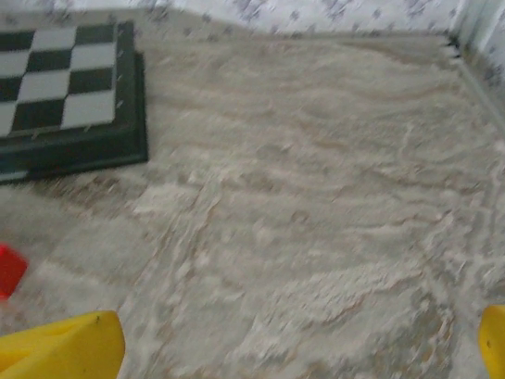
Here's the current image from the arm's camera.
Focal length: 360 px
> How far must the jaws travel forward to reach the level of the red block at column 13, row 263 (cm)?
Approx. 14.0 centimeters
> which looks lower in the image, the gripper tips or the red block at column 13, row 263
The gripper tips
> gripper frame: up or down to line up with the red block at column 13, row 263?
Down
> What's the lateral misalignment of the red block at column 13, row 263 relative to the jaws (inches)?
8.0 inches to the left
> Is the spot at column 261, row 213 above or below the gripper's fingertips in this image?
Above
